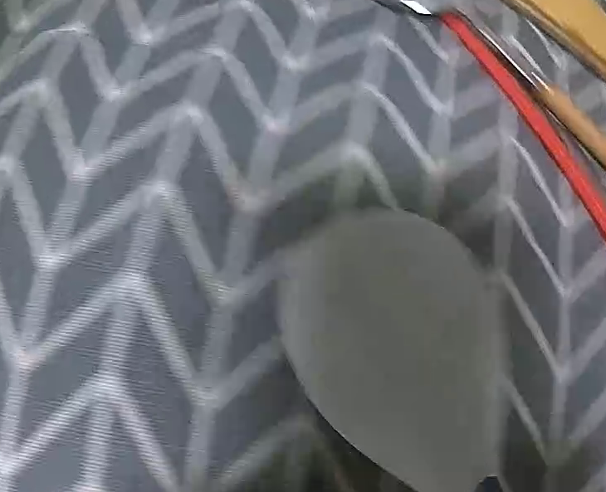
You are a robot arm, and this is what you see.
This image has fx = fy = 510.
the grey chevron cloth seen at (71,216) camera range:
14.2 centimeters
distant one of pixel (554,191), pixel (384,306):
pixel (554,191)
pixel (47,440)-the grey flat spoon seen at (395,333) closer to camera:
pixel (47,440)
pixel (303,284) depth:
14.6 centimeters
camera-nearest of pixel (564,26) and pixel (297,143):
pixel (297,143)
